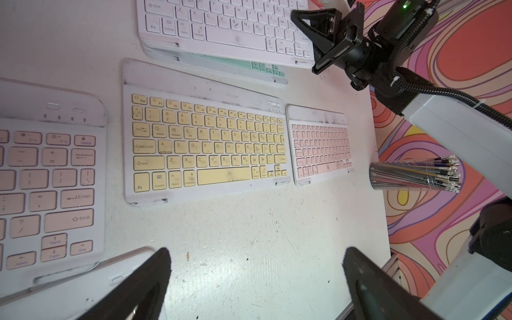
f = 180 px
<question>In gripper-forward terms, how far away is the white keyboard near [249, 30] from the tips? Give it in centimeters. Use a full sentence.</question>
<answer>Counting only the direction the gripper points, the white keyboard near [249, 30] is ahead of the jaw tips by 24.5 cm.</answer>
